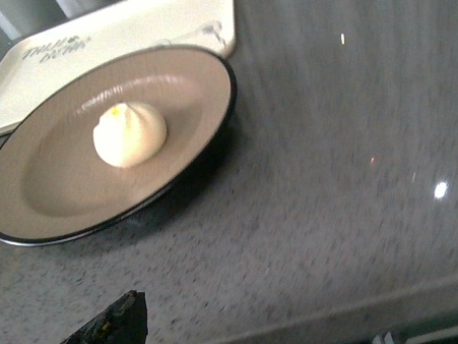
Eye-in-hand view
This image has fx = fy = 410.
**Question:** whats the distance gripper tips -> the taupe plate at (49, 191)
**Answer:** Approximately 29.9 cm.

